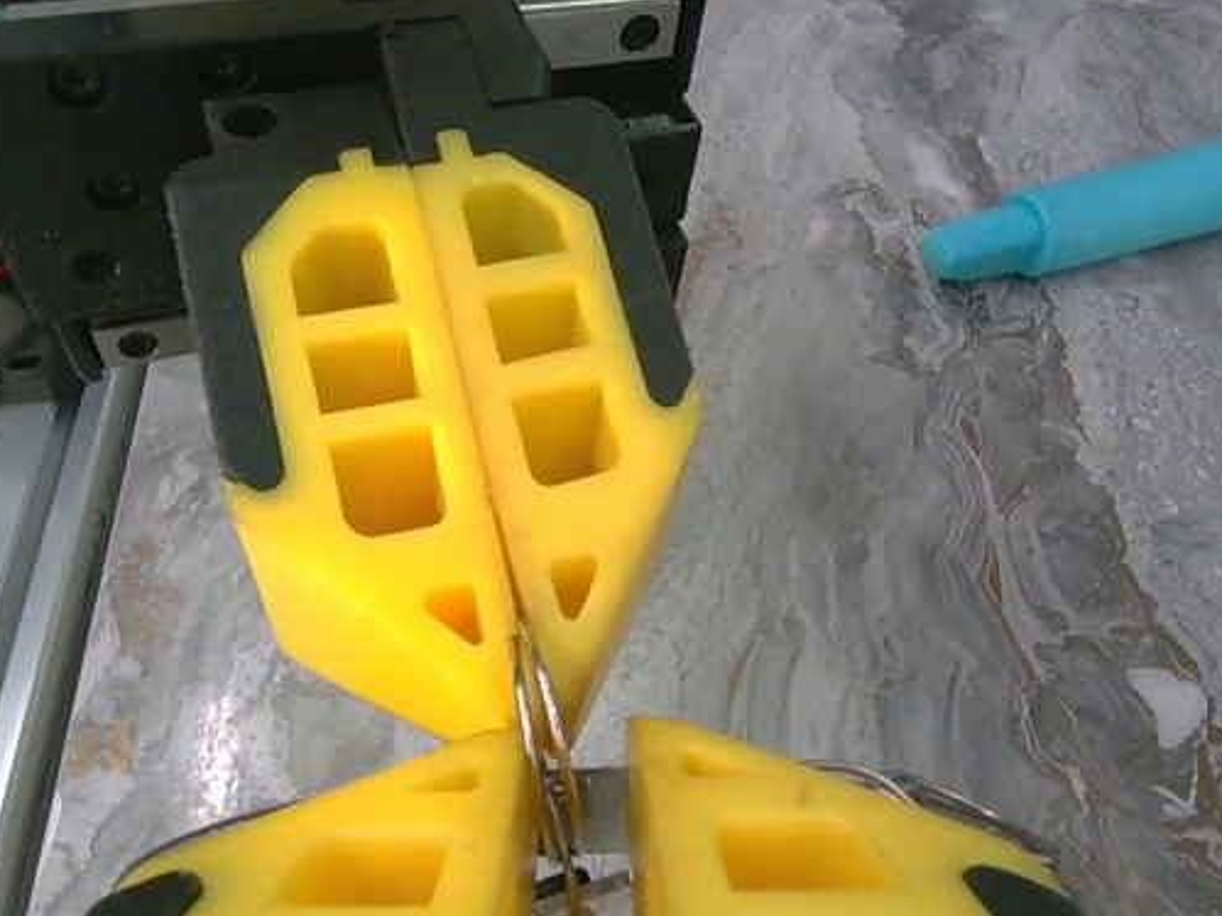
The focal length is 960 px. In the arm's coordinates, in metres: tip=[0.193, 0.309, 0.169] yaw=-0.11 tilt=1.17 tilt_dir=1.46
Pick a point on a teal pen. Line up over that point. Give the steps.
Teal pen: pixel (1220, 184)
Where the gripper would land: below the image
Offset right in the image ≈ 0.231 m
Offset up in the image ≈ 0.247 m
Image right, in the arm's axes = (cos(yaw), sin(yaw)) = (cos(-0.11), sin(-0.11)) = (0.994, -0.110)
Image up, in the arm's axes = (-sin(yaw), cos(yaw)) = (0.110, 0.994)
Move = offset right * image right + offset up * image up = 0.231 * (0.994, -0.110) + 0.247 * (0.110, 0.994) = (0.257, 0.220) m
Target = tip + move = (0.193, 0.309) + (0.257, 0.220) = (0.450, 0.529) m
Distance to move = sqrt(0.257^2 + 0.220^2) = 0.338 m
Already lined up (within 0.02 m)? 0.338 >= 0.02, so no
